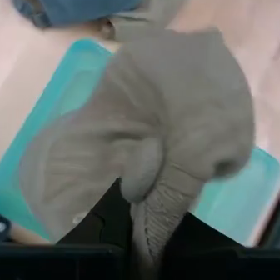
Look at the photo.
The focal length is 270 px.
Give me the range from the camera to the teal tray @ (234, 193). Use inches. 14.7in
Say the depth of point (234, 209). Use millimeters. 373mm
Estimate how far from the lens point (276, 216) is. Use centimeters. 38.9cm
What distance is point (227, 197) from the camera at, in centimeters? 37.1cm
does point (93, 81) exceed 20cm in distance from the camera yes
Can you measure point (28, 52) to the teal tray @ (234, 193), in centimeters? 31.2cm
